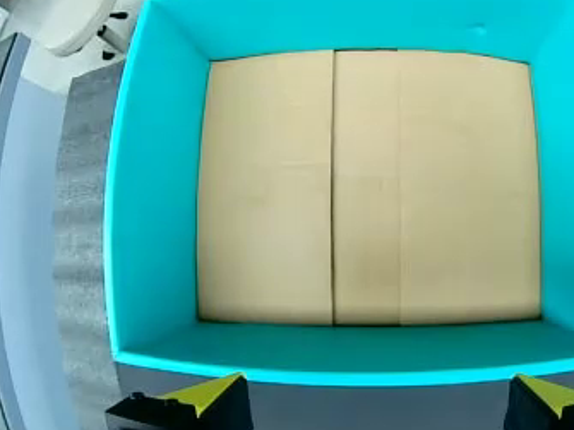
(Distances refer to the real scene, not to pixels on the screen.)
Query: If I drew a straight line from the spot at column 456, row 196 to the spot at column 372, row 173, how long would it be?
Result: Roughly 8.3 centimetres.
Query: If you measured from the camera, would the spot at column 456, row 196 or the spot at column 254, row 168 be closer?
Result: I'd say the spot at column 456, row 196.
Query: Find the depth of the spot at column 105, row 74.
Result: The camera is 44.6 centimetres from the spot at column 105, row 74.
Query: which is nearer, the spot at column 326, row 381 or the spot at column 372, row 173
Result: The spot at column 326, row 381 is nearer the lens.
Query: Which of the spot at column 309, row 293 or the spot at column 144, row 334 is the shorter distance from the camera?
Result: The spot at column 144, row 334 is the nearer one.
